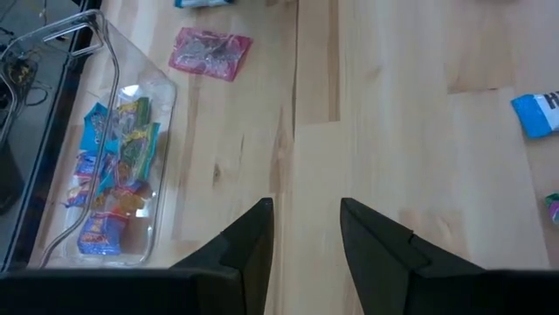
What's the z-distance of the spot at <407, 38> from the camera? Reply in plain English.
The spot at <407, 38> has a depth from the camera of 0.254 m.
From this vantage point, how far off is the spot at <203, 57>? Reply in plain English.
The depth of the spot at <203, 57> is 0.344 m.
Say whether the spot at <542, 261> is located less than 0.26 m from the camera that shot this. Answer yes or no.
Yes
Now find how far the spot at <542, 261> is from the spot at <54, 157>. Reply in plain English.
A straight line from the spot at <54, 157> to the spot at <542, 261> would be 0.542 m long.
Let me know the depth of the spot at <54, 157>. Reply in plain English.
The camera is separated from the spot at <54, 157> by 0.399 m.
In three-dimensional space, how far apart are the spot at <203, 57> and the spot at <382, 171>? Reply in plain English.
The straight-line distance between the spot at <203, 57> and the spot at <382, 171> is 0.250 m.
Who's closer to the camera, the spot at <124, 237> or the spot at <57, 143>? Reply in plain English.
Comparing the spot at <124, 237> with the spot at <57, 143>, the nearer to the camera is the spot at <124, 237>.
